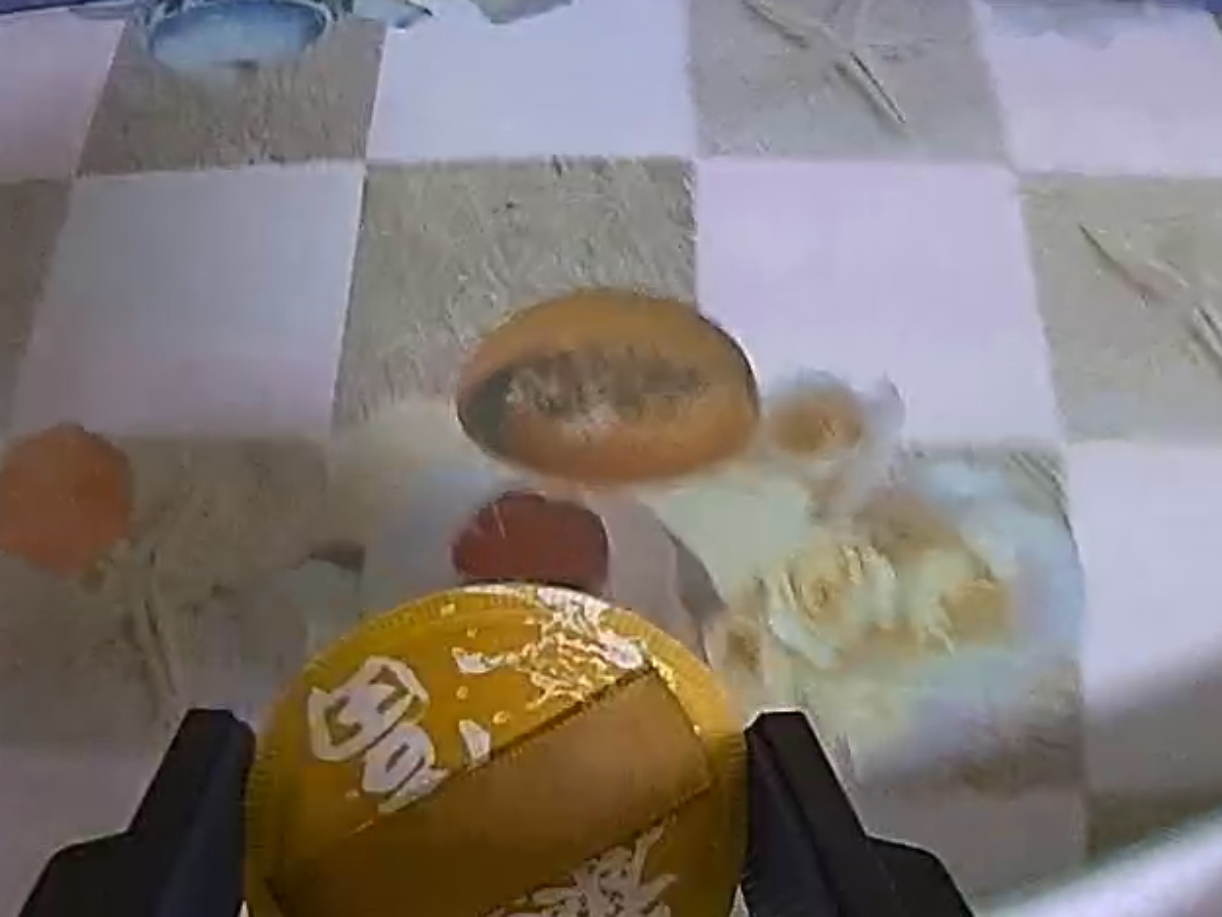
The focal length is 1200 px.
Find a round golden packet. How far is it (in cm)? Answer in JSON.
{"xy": [497, 796], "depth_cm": 10.7}
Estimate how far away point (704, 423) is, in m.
0.209
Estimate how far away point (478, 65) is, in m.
0.250
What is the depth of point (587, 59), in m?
0.247
